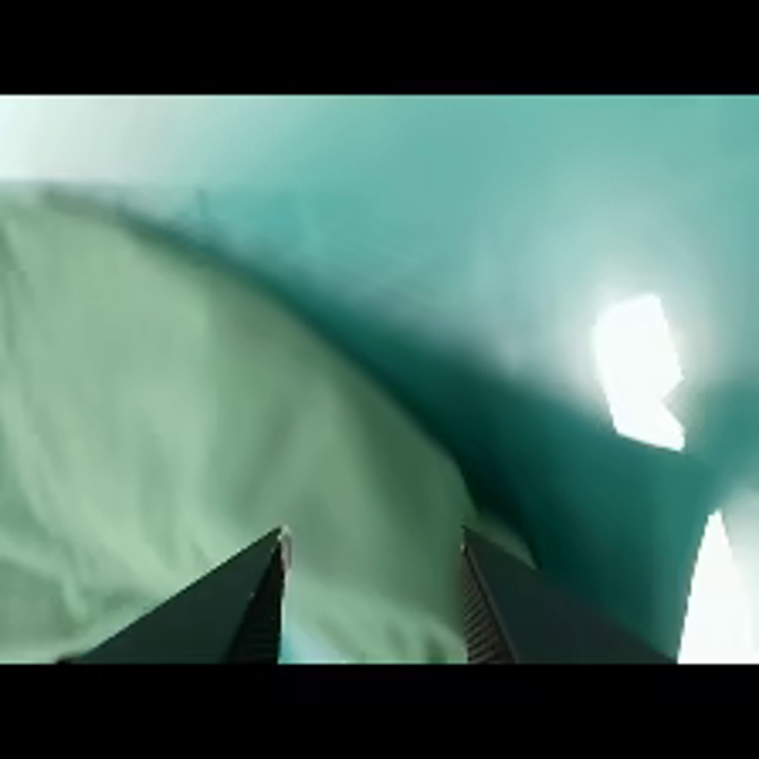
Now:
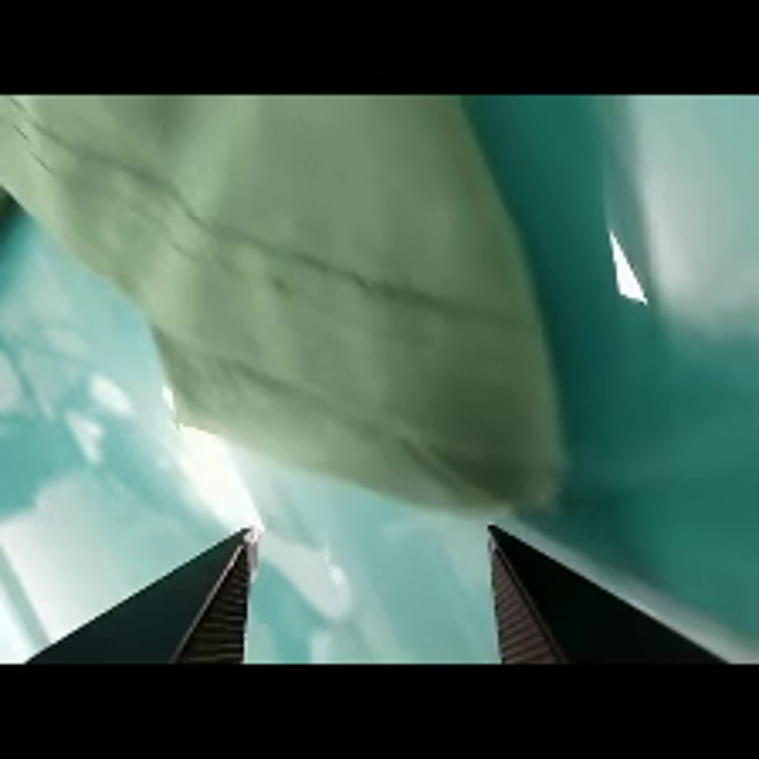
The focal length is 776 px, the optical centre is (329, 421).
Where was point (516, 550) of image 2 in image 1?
on the gripper
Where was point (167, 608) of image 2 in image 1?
on the gripper
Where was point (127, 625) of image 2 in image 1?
on the gripper
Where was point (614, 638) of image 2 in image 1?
on the gripper
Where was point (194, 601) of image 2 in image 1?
on the gripper
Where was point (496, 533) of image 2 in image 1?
on the gripper
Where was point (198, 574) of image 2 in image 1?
on the gripper
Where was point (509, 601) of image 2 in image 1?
on the gripper
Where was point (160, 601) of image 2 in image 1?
on the gripper
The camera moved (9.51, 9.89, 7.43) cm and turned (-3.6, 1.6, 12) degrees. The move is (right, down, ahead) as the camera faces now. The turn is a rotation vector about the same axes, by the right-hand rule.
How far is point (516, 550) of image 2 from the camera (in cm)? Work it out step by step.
In image 1: it moves with the camera, so can't triangulate
Depth ≈ 17.6 cm
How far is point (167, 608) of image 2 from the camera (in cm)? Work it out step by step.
In image 1: it moves with the camera, so can't triangulate
Depth ≈ 14.8 cm
